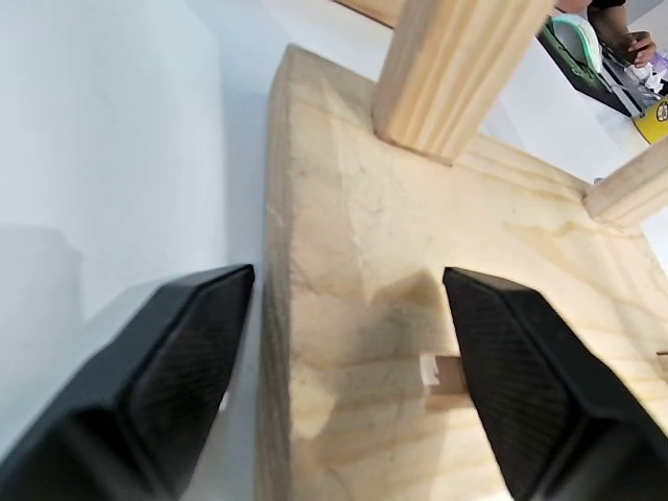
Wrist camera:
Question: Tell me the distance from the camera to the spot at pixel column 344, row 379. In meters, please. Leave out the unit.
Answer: 0.080

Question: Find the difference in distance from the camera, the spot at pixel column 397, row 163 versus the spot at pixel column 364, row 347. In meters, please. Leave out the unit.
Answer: 0.035

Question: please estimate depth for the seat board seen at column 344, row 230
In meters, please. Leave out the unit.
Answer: 0.098

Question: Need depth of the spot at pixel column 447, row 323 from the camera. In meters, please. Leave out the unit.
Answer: 0.100

